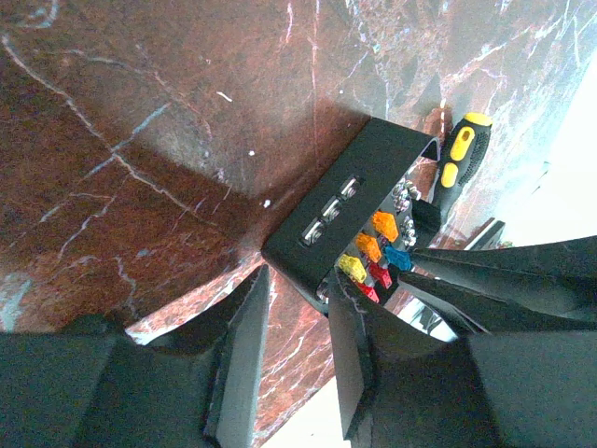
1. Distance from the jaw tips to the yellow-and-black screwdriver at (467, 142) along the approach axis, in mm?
109 mm or so.
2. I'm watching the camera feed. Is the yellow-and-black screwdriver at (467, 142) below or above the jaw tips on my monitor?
The yellow-and-black screwdriver at (467, 142) appears above the jaw tips in the image.
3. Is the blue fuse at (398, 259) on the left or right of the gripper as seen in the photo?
Confirmed: right.
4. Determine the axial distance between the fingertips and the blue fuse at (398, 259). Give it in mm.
It's 26 mm.
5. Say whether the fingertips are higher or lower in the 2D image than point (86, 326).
In the 2D image, the fingertips appear higher than point (86, 326).
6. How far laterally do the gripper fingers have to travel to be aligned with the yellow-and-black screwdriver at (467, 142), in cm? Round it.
Just about 11 cm to the right.
